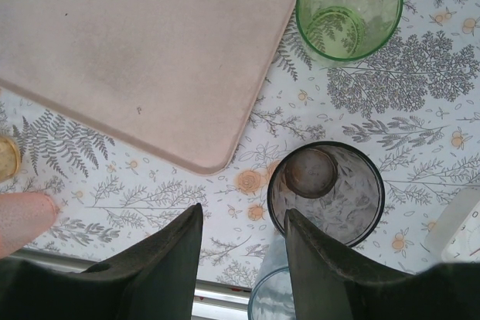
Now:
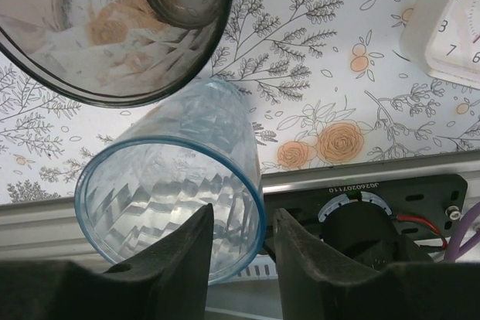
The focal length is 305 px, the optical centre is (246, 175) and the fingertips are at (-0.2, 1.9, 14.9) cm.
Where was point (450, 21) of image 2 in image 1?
[457, 239]
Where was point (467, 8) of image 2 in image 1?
[466, 236]
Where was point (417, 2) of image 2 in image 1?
[438, 221]
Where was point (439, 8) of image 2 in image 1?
[452, 231]
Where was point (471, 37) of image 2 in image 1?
[468, 252]
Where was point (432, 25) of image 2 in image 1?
[447, 239]
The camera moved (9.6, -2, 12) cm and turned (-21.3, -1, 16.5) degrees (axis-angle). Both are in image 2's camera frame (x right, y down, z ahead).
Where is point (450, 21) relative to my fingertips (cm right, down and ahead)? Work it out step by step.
In image 1: (457, 239)
Lens distortion: small, but the shift is too small to rely on once the turn is undone
Estimated depth ≈ 18.3 cm
Right of the camera ≈ 12.4 cm
Down from the camera ≈ -9.3 cm
From the fingertips = (right, down, depth) − fingertips = (12.4, -9.3, 18.3) − (-0.2, 1.9, 14.9) = (12.6, -11.2, 3.4) cm
Between the fingers? no
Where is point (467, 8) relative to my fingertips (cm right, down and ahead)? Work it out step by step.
In image 1: (466, 236)
Lens distortion: small
Corrected for the turn = (466, 236) rotated by (21.3, 1, -16.5) degrees = (474, 53)
Shift in y = 53 − 8 = 45 px
Pixels from centre = 53 − 175 = -122 px
Depth = (focal length × move down − pixels from centre × move ahead) / shift = (305 × (-2) − (-122) × 12) / 45 = (-610 − (-1464)) / 45 = 854 / 45 = 19.0 cm
Right of the camera = (x − centre x) × depth / focal length = (467 − 246) × 19.0 / 305 = 13.8 cm
Down from the camera = (y − centre y) × depth / focal length = (8 − 175) × 19.0 / 305 = -10.4 cm
From the fingertips = (right, down, depth) − fingertips = (13.8, -10.4, 19.0) − (-0.2, 1.9, 14.9) = (14.0, -12.3, 4.1) cm
Between the fingers? no
